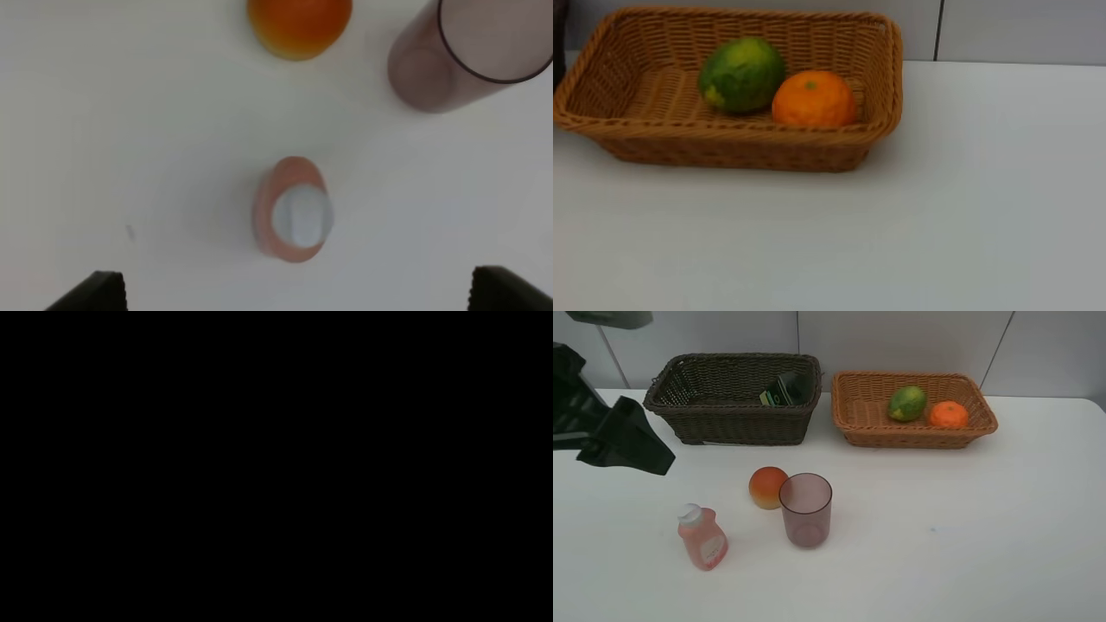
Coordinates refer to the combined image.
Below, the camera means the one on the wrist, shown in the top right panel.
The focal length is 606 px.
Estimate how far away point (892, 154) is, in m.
0.578
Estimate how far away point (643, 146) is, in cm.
53.1
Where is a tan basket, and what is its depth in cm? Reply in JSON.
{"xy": [717, 146], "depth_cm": 52.3}
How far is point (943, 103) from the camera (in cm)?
63.5
